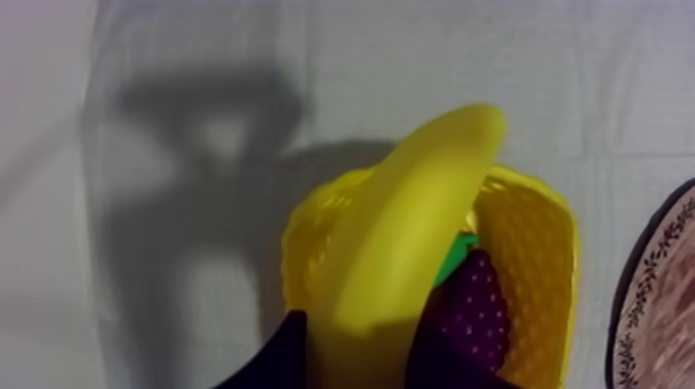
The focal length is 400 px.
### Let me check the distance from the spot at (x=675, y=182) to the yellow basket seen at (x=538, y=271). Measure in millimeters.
approximately 221 millimeters

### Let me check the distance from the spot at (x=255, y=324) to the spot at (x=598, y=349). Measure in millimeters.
approximately 351 millimeters

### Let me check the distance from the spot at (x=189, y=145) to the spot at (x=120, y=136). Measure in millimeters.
approximately 88 millimeters

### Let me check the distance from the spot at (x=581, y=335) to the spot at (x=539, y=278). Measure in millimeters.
approximately 138 millimeters

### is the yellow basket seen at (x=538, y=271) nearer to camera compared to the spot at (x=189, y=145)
yes

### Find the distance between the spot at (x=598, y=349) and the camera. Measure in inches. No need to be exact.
approximately 13 inches

